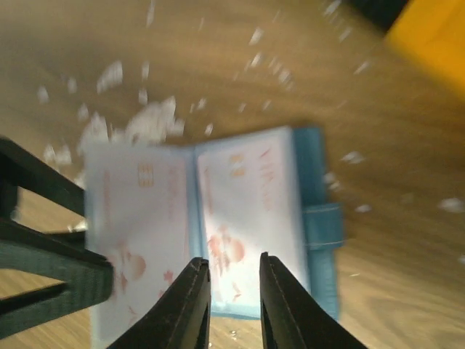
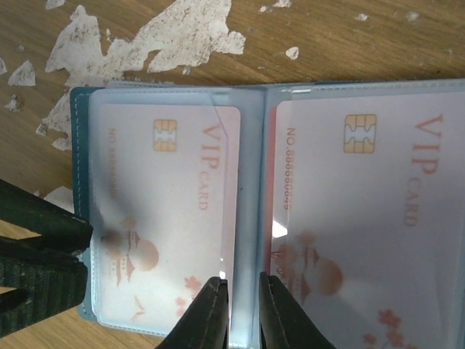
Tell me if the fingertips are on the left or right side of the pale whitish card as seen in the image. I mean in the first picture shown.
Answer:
right
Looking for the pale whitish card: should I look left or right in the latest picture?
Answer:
right
